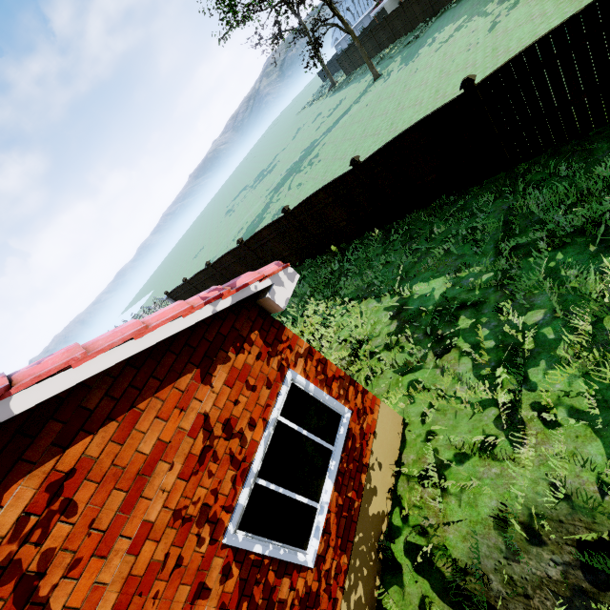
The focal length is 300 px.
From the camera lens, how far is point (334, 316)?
9492 millimetres

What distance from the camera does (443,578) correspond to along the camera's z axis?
4043 millimetres

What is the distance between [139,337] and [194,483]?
1.61 metres

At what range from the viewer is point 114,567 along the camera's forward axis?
8.39ft

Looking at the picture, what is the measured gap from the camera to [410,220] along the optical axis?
31.5ft

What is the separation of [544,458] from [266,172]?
152 feet

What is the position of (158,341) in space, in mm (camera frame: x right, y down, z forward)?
(-1516, 380, 3160)

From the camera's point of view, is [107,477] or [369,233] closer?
[107,477]

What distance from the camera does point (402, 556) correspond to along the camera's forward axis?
14.8 feet

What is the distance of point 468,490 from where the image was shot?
14.5 feet

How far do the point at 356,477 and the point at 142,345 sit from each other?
3.72 meters

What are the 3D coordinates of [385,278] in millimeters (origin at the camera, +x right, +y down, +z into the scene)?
(2315, -753, 8766)

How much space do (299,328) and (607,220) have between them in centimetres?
774

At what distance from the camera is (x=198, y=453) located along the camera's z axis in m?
3.20

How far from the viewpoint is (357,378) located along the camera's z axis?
723cm

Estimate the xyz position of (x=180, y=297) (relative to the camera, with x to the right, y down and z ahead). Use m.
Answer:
(-8.46, -0.49, 20.73)

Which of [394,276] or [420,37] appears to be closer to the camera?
[394,276]

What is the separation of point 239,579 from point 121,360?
8.54 feet

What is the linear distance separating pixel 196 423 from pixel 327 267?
29.8ft

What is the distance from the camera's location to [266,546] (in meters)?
3.45

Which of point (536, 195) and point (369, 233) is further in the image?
point (369, 233)

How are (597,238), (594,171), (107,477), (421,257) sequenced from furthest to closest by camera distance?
(421,257)
(594,171)
(597,238)
(107,477)

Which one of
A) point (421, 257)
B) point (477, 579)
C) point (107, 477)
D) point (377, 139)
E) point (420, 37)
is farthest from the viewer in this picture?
point (420, 37)
